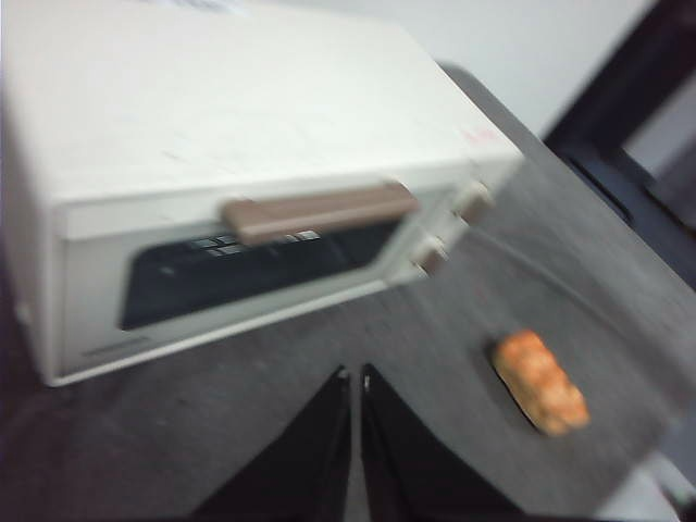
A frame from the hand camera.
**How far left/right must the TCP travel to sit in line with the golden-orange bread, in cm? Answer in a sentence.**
My estimate is 18.9 cm right.

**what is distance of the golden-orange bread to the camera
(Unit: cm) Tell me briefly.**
Close to 48.8 cm.

